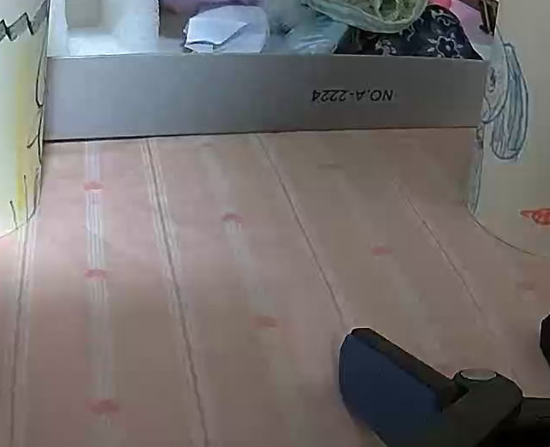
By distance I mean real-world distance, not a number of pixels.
Q1. Let me check the distance from the spot at pixel (297, 238) to the spot at pixel (298, 386).
A1. About 6.0 centimeters.

Q2. Find the difference in distance from the camera, the spot at pixel (386, 186) versus the spot at pixel (68, 232).
A2. About 4.3 centimeters.

Q3. Give me the depth of the spot at pixel (298, 386).
A3. 15.3 centimeters, roughly.

